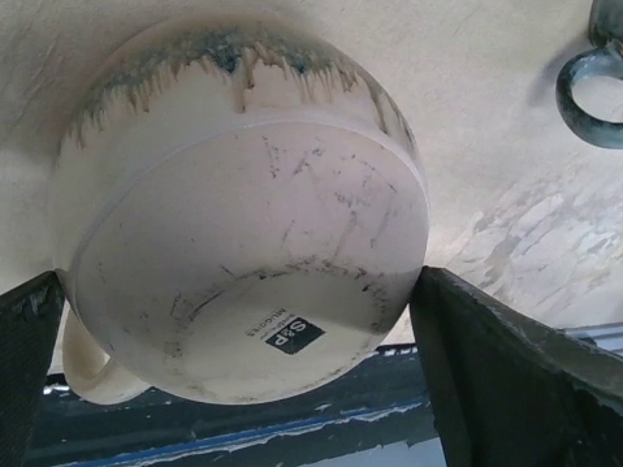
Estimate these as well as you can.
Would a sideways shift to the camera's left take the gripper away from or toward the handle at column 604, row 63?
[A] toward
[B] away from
B
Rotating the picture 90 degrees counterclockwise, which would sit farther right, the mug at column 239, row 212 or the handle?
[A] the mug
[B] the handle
A
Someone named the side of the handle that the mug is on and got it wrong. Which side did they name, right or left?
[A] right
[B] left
A
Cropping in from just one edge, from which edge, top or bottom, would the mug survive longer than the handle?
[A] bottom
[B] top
B
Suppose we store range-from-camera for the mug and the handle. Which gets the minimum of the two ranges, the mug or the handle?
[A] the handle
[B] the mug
B
